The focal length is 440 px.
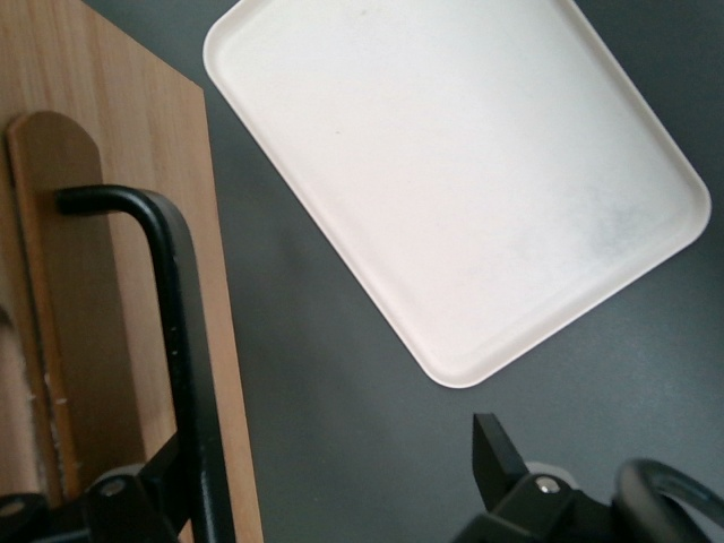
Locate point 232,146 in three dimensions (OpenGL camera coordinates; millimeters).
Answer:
(-120, 111, -385)

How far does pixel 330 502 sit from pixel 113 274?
34.6 cm

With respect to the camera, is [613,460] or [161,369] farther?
[613,460]

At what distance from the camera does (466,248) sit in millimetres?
373

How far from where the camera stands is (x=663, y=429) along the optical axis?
37.1 centimetres

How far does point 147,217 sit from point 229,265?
0.282 metres

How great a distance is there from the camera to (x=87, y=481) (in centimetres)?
12.1

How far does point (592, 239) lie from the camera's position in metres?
0.361

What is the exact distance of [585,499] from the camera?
98 millimetres

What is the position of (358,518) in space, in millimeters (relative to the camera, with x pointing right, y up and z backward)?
(-9, -234, -410)

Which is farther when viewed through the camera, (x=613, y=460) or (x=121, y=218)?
(x=613, y=460)

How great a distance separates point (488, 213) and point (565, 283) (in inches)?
3.47

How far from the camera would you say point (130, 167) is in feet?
0.580

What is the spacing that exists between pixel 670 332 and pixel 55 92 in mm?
433

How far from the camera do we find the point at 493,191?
366 millimetres

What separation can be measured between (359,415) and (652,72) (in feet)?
1.237

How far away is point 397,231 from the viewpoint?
37.7cm

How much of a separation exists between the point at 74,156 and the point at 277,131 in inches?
10.09

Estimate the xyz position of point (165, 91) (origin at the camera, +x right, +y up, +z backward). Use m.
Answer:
(-0.101, 0.091, -0.217)

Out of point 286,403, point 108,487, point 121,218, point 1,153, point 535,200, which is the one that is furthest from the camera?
point 286,403

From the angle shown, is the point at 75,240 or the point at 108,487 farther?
the point at 75,240

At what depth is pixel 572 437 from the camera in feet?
1.248

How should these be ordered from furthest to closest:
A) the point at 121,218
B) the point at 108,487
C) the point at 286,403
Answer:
the point at 286,403 → the point at 121,218 → the point at 108,487
